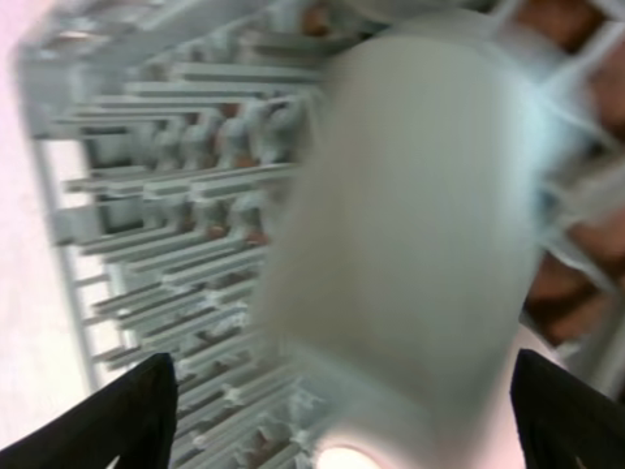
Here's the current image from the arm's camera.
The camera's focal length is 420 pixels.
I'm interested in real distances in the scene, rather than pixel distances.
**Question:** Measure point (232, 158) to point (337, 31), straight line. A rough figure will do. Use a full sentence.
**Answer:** Point (337, 31) lies at a distance from point (232, 158) of about 11 cm.

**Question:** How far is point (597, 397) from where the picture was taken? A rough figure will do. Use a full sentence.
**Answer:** Point (597, 397) appears at a camera distance of 7 cm.

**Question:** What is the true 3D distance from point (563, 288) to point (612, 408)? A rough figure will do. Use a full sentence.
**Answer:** Taking depth into account, point (563, 288) and point (612, 408) are 12 cm apart.

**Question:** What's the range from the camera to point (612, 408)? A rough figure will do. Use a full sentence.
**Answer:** The range from the camera to point (612, 408) is 6 cm.

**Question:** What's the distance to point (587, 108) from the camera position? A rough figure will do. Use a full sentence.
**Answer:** The distance between the lens and point (587, 108) is 15 cm.

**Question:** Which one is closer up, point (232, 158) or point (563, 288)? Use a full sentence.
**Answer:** Between point (232, 158) and point (563, 288), the one more in the foreground is point (563, 288).

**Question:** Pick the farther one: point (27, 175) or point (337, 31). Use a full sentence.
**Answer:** Of point (27, 175) and point (337, 31), the more distant from the viewpoint is point (27, 175).

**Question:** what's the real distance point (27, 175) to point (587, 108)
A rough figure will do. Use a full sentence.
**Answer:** Point (27, 175) and point (587, 108) are 53 cm apart.

